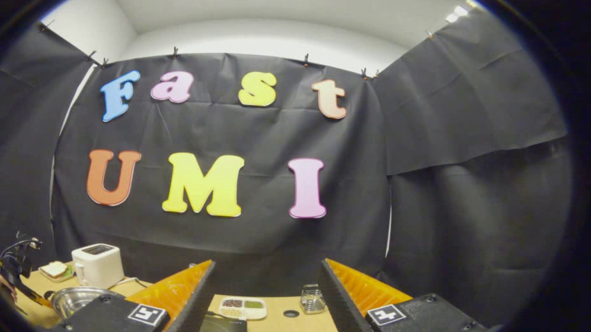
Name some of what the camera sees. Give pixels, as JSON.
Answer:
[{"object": "pot", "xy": [77, 299]}]

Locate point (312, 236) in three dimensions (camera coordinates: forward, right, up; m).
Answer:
(0.868, 0.082, -0.355)

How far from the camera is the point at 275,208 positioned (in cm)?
87.1

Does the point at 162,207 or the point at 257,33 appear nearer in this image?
the point at 162,207

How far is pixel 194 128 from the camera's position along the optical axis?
899mm

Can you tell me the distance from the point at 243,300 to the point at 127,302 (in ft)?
2.350

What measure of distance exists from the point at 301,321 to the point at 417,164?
834 millimetres

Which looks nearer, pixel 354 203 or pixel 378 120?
pixel 354 203

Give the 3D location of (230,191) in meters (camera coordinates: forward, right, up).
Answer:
(0.856, -0.282, -0.124)

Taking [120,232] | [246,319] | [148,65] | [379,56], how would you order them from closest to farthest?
[246,319] < [120,232] < [148,65] < [379,56]

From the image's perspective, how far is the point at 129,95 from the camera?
79.9 centimetres

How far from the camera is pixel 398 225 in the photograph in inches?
33.48

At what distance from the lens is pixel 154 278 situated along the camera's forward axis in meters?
0.641

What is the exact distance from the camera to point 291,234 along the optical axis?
2.787 feet

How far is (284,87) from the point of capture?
108.3 cm

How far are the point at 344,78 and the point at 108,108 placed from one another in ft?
4.725

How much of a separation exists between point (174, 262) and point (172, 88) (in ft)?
3.346

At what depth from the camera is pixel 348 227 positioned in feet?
2.959
